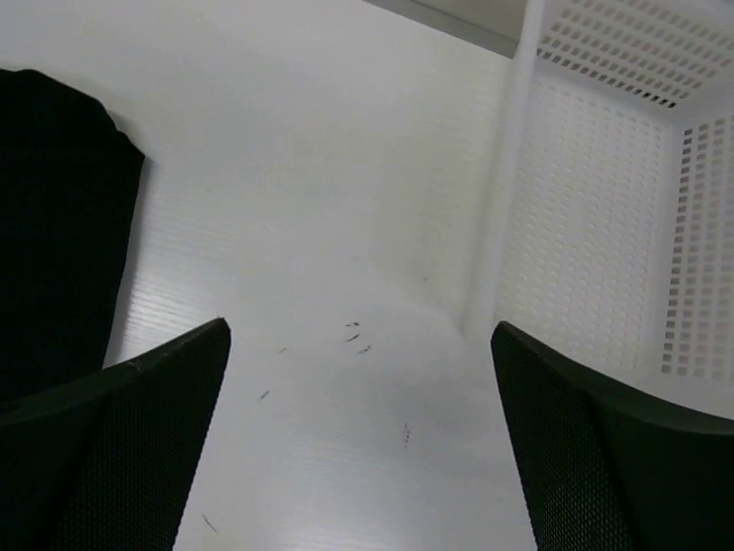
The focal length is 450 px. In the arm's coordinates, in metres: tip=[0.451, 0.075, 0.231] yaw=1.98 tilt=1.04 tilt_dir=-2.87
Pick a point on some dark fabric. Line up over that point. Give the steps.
Dark fabric: at (70, 167)
Going straight down, the gripper lands at: (309, 337)
Offset right in the picture ~ -0.171 m
Offset up in the picture ~ 0.114 m
Picture right, in the arm's axes = (cos(yaw), sin(yaw)) = (cos(1.98), sin(1.98)) = (-0.398, 0.917)
Picture up, in the arm's axes = (-sin(yaw), cos(yaw)) = (-0.917, -0.398)
Move = offset right * picture right + offset up * picture up = -0.171 * (-0.398, 0.917) + 0.114 * (-0.917, -0.398) = (-0.036, -0.202) m
New position = tip + move = (0.451, 0.075) + (-0.036, -0.202) = (0.415, -0.127) m
Length of the move = sqrt((-0.036)**2 + (-0.202)**2) = 0.205 m
Lined up to begin with (within 0.02 m)? 0.205 >= 0.02, so no
